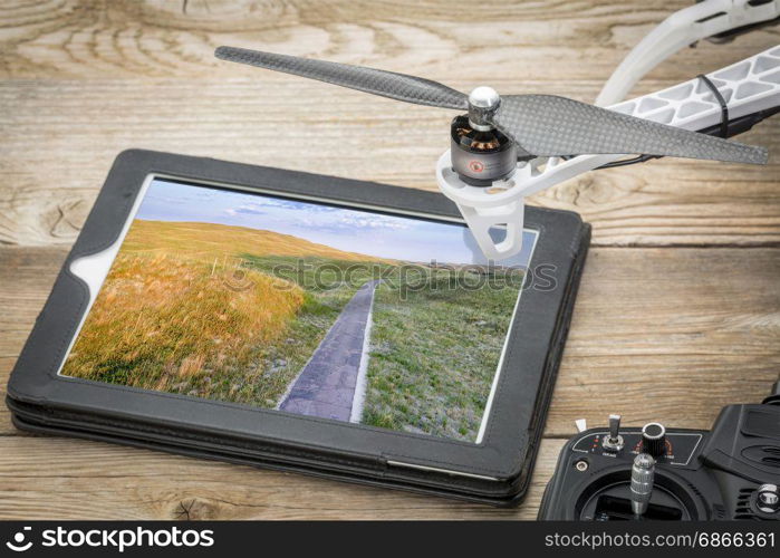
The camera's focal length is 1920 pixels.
the digital tablet camera distance:
0.915 m
point (265, 284) distance from viewpoint:
0.935 m
est. distance the drone propeller at (518, 114) to the black tablet case at (292, 431):
0.187 m
range the black zip tie at (721, 103) to the controller control stick at (642, 482):
0.189 m
the drone propeller camera depth:
0.801 m
line length the tablet screen at (305, 308) to the digital tablet at (302, 329):
0.014 m
the black zip tie at (721, 103) depth estimate:
0.870 m
